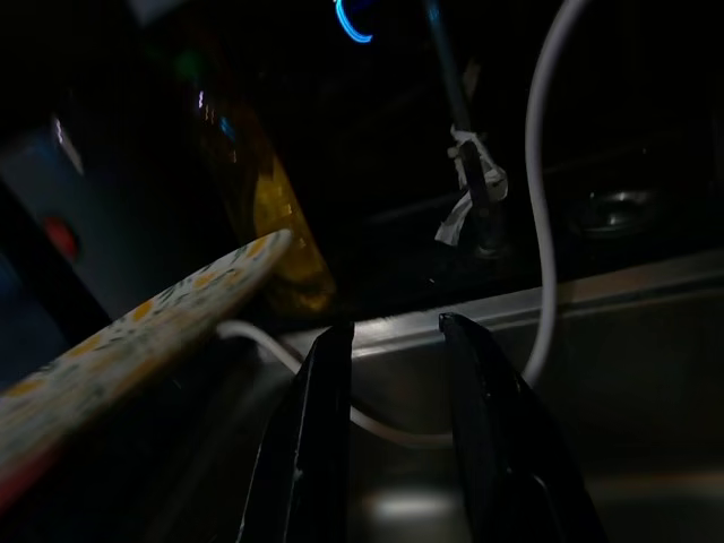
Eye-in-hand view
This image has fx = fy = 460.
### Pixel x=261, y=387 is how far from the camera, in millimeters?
438

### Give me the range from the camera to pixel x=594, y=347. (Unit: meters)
0.366

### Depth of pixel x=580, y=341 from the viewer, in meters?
0.366

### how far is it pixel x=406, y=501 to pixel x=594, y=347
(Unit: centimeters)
23.4

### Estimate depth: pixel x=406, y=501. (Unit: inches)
17.7

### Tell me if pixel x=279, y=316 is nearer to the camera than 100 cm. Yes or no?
yes

